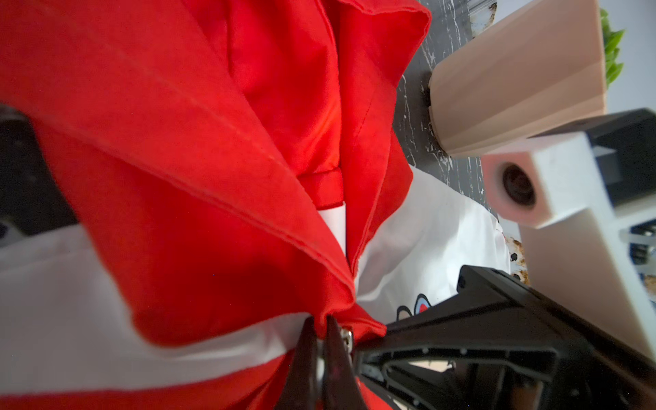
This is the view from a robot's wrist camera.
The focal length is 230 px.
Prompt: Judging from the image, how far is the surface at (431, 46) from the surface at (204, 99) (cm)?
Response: 29.9

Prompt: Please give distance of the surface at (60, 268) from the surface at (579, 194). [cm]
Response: 15.2

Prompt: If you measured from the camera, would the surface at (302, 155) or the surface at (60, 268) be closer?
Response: surface at (60, 268)

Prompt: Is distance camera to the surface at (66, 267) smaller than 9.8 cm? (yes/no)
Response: Yes

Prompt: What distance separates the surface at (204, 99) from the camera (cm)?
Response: 6.8

